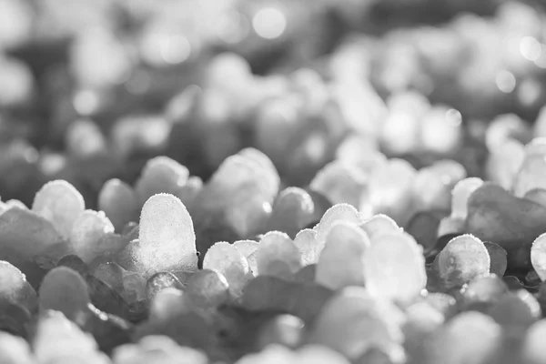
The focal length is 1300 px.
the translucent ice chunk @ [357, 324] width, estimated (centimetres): 1.6
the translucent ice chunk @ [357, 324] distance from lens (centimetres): 24.8
